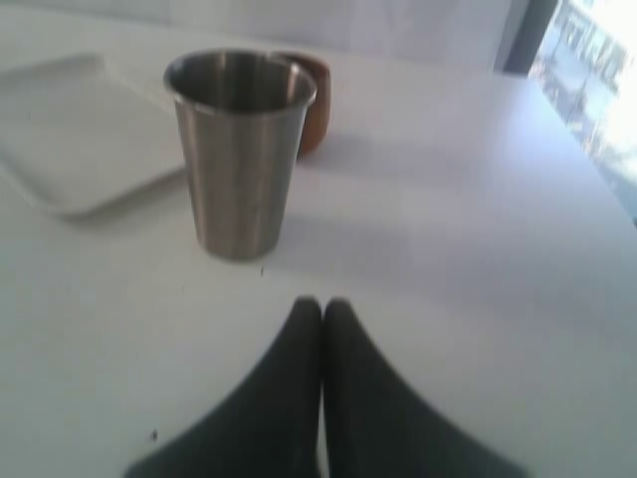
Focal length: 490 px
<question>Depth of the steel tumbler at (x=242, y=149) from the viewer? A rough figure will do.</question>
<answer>266 millimeters</answer>
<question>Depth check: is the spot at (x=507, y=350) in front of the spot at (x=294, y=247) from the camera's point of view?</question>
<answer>Yes</answer>
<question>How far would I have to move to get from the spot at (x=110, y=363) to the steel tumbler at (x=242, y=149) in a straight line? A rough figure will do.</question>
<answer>140 millimeters</answer>
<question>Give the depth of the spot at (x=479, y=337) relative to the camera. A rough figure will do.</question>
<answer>318 millimeters</answer>
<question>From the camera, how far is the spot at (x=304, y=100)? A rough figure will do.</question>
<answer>302 millimeters</answer>
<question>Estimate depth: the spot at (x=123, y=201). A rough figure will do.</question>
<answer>391 millimeters</answer>
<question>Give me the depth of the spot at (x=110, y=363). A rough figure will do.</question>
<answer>275 millimeters</answer>
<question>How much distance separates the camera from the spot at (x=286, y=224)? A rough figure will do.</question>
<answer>390 millimeters</answer>
